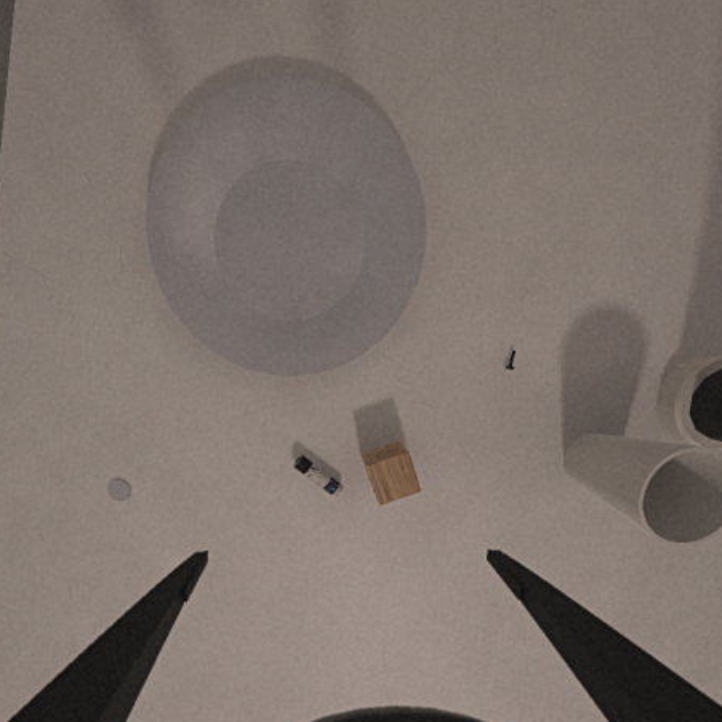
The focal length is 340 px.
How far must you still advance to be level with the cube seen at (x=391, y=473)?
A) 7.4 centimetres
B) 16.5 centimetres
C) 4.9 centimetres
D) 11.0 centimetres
B

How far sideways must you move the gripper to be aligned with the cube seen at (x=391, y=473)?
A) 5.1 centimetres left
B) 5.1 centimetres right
B

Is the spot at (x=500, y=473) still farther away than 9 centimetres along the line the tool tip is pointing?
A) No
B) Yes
B

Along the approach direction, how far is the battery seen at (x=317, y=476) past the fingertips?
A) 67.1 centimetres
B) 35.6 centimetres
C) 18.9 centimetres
C

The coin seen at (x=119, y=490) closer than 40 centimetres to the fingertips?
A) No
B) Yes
B

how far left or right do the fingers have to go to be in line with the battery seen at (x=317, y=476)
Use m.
0.013 metres left

